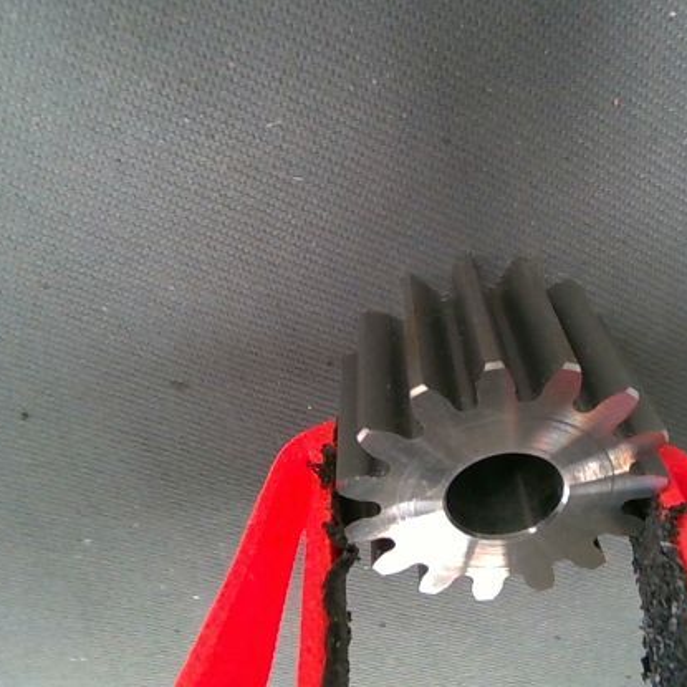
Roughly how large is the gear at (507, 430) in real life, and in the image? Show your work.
True size ≈ 3.9 cm
Endpoints: (338, 430), (662, 430)
Size in pixels = 662 − 338 = 324 px
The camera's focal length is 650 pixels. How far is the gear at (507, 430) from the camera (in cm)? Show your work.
Depth = focal length × true size ÷ size in pixels = 650 × 3.9 ÷ 324 = 7.8 cm
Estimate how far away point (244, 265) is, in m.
0.088
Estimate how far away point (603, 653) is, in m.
0.148
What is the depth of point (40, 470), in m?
0.104
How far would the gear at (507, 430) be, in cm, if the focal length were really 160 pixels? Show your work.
Depth = focal length × true size ÷ size in pixels = 160 × 3.9 ÷ 324 = 1.9 cm
